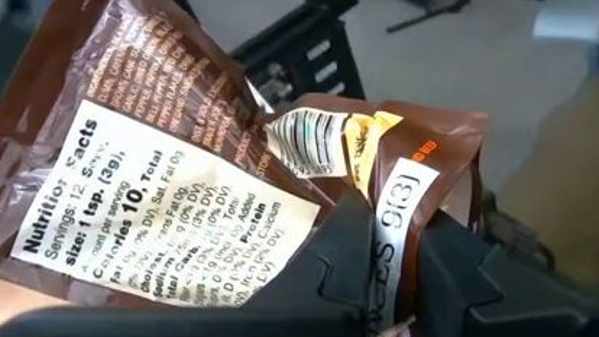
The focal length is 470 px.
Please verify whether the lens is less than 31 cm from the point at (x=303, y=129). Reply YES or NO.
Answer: YES
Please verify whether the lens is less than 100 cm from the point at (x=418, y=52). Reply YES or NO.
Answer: NO
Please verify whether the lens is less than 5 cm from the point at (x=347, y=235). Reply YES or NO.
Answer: NO
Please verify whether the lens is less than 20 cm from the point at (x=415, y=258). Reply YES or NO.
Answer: YES
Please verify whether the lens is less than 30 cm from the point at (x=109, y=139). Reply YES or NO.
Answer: YES
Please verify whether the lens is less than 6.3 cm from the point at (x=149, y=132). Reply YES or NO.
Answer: NO
